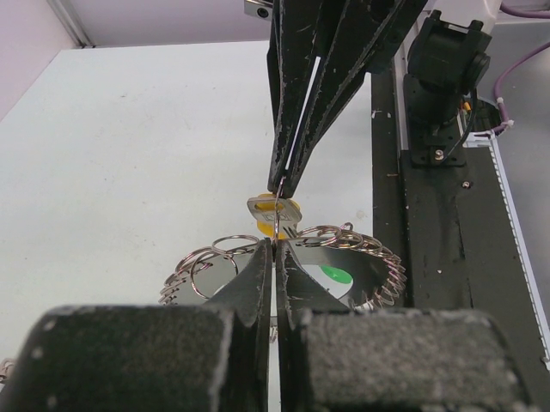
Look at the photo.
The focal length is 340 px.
Camera-wise, the spot at (x=378, y=212) or the spot at (x=180, y=33), which is closer? Answer in a sentence.
The spot at (x=378, y=212) is in front.
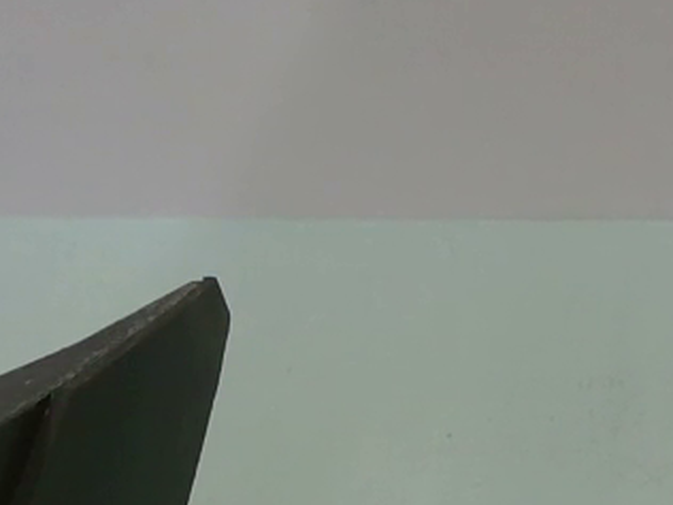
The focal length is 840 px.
Camera-wise, the spot at (x=269, y=54) or the spot at (x=263, y=403), which is closer? Answer in a sentence.
The spot at (x=263, y=403) is in front.
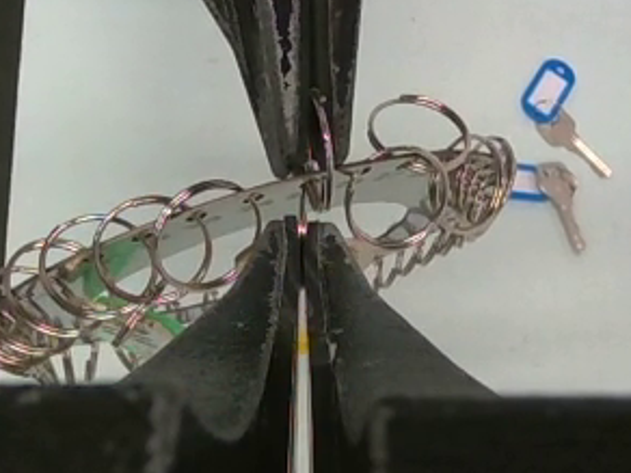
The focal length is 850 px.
Camera-wise, the spot at (x=467, y=223) or the spot at (x=96, y=204), which is closer? Answer in a sentence.
The spot at (x=467, y=223) is in front.
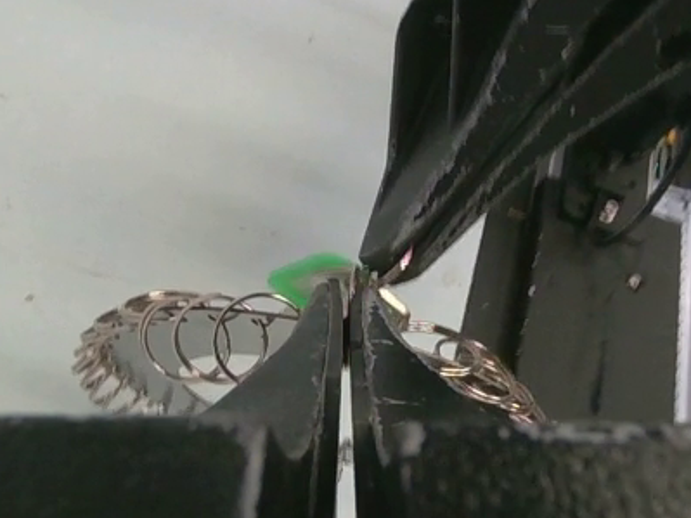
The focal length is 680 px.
Camera-wise, the spot at (x=19, y=390) or the spot at (x=354, y=134), which is closer? Answer in a sentence.
The spot at (x=19, y=390) is in front.
